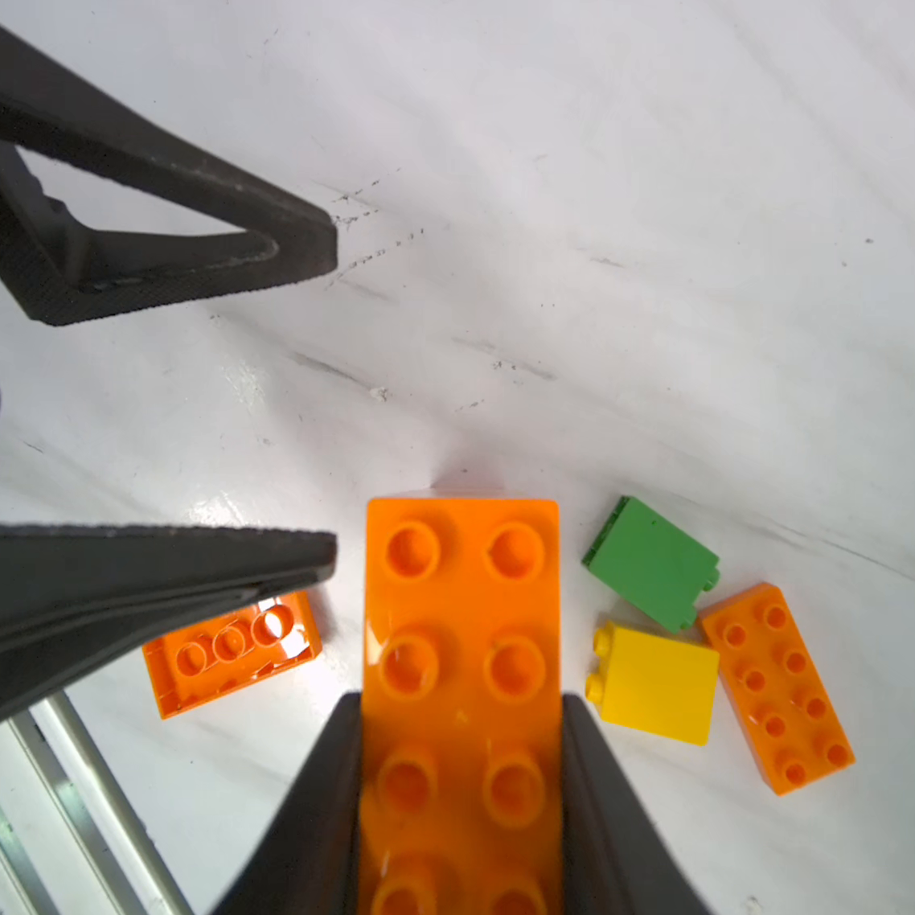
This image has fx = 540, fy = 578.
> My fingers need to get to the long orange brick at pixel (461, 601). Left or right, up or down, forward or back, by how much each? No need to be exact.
left 0.00 m, up 0.03 m and forward 0.00 m
